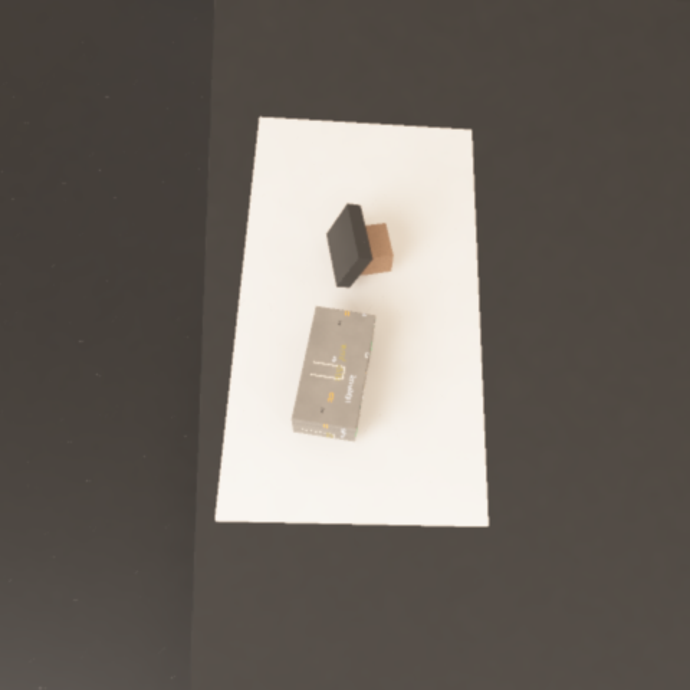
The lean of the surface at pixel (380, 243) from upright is 90 deg.
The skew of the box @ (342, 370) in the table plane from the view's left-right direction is 80 deg.
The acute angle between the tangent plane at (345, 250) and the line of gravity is 24 deg.
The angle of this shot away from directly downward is 25 deg.
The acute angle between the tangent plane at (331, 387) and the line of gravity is 90 deg.
